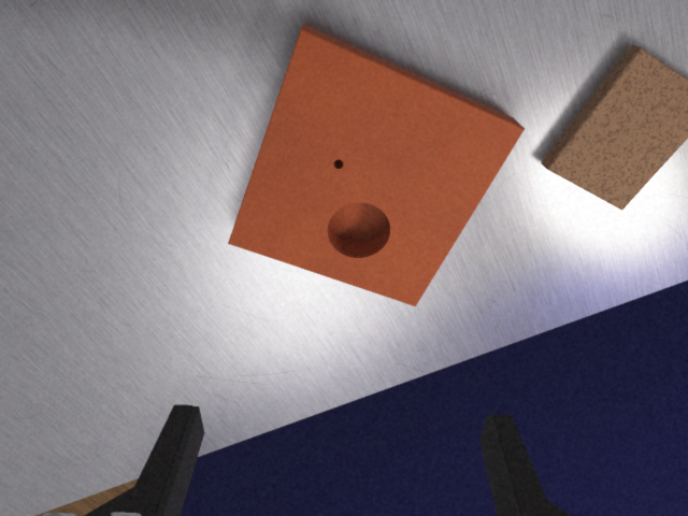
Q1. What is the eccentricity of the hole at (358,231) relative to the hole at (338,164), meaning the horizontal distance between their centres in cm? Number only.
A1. 4.2

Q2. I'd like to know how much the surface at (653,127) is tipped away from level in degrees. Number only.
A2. 0

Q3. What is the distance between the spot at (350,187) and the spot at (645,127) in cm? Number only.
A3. 15.9

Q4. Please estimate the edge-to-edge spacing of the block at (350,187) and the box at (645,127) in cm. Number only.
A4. 2.9

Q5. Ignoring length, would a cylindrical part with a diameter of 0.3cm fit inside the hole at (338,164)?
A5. Yes.

